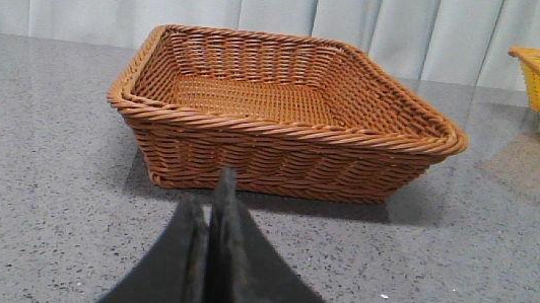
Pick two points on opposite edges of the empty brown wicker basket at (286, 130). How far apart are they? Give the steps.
Actual span ≈ 24.0 cm
Edges: (107, 101), (462, 129)
Span in the image = √((462 - 107)² + (129 - 101)²) = 356 px
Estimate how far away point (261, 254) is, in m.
0.09
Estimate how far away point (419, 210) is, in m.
0.37
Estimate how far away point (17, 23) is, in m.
0.76
